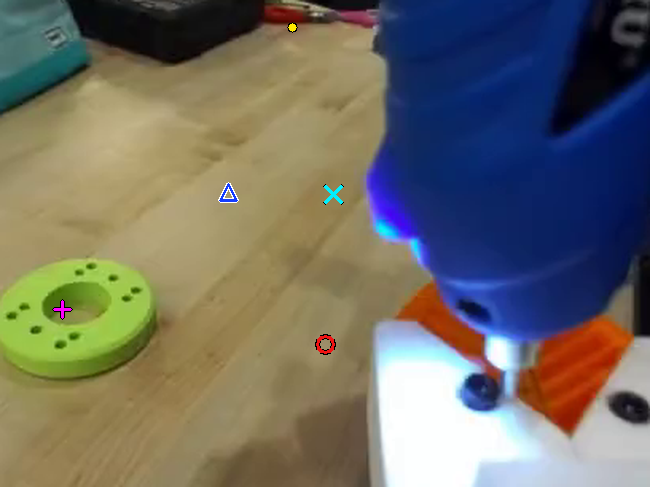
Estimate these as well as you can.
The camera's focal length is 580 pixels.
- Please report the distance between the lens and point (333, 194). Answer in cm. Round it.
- 53 cm.
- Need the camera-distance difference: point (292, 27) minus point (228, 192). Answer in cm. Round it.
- Estimated 39 cm.
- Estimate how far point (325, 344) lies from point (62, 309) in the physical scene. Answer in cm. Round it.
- They're about 17 cm apart.
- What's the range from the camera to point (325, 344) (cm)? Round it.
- The depth is 38 cm.
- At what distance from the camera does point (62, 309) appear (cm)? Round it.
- Estimated at 37 cm.
